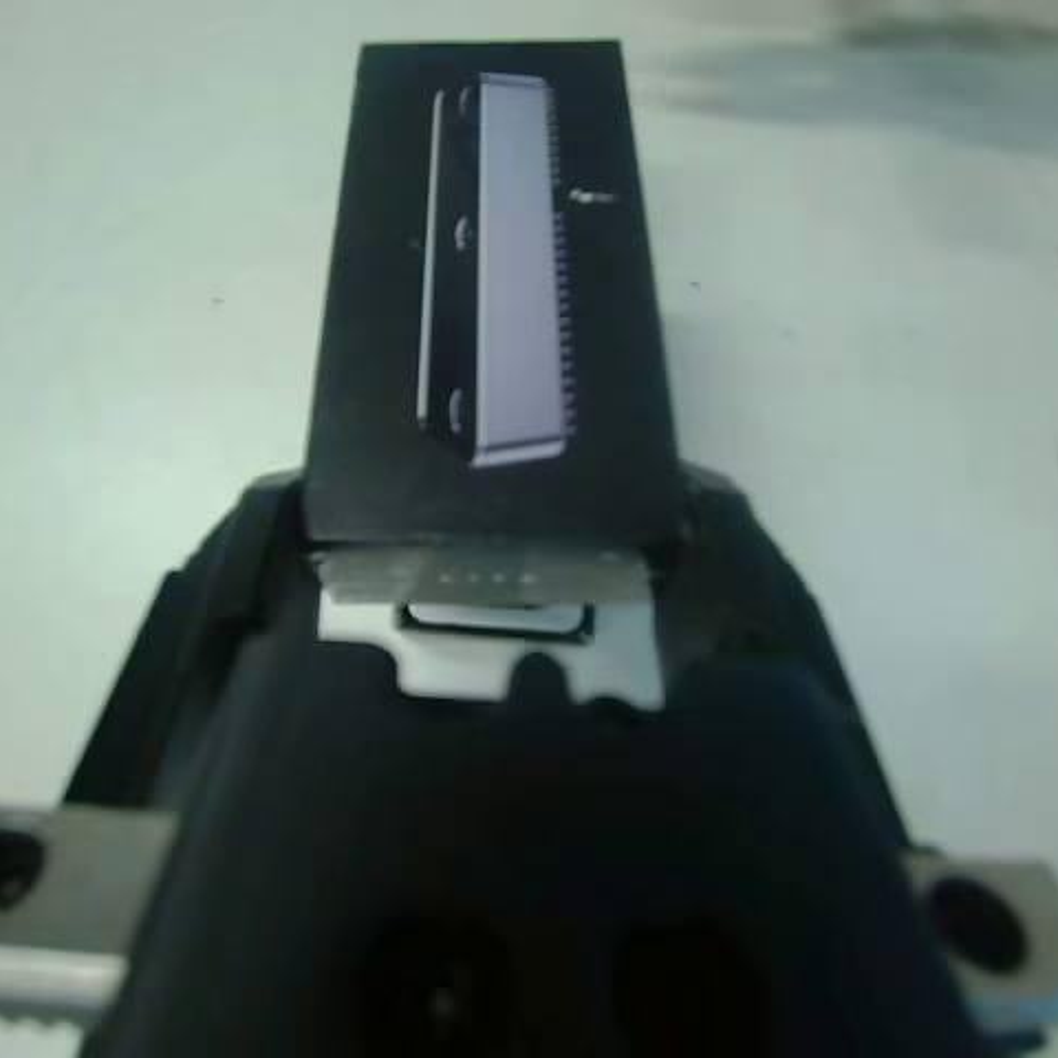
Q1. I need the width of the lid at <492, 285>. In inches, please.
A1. 2.1 inches

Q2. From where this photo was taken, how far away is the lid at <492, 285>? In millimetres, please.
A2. 107 millimetres

